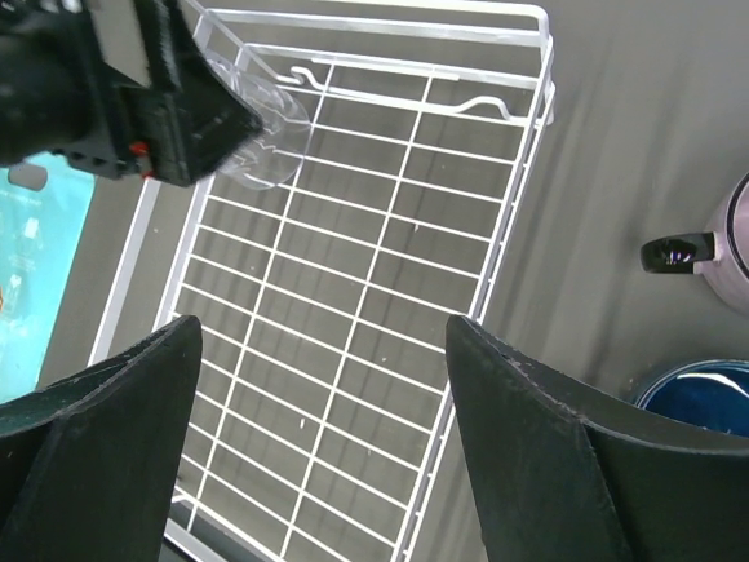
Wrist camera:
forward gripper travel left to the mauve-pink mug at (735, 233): 8 cm
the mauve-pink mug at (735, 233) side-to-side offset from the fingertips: 20 cm right
